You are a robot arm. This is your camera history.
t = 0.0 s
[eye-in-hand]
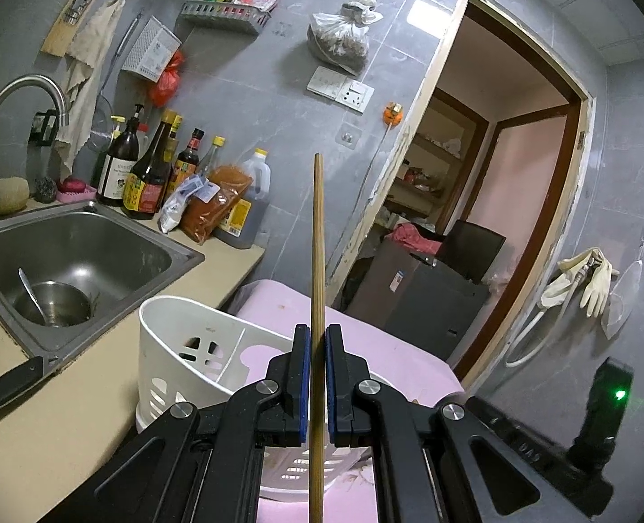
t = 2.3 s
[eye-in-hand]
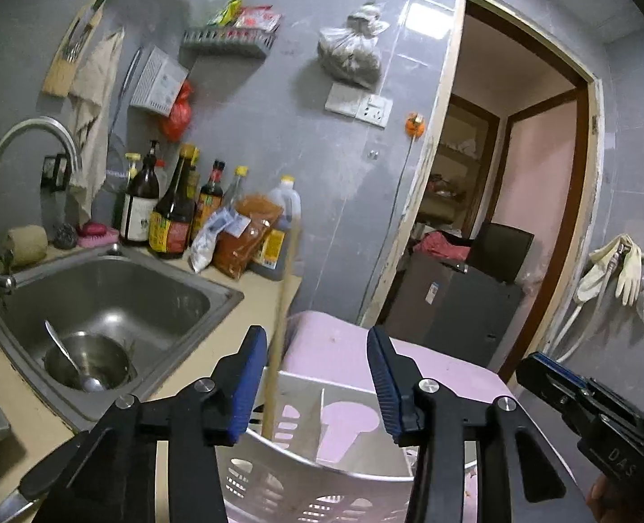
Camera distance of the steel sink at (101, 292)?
0.458 metres
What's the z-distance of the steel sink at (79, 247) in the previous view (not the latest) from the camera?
0.448 metres
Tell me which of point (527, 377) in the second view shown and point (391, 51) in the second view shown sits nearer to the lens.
point (527, 377) in the second view shown
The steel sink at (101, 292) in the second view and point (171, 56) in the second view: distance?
0.658 metres
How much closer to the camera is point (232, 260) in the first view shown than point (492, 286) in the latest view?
0.535 metres
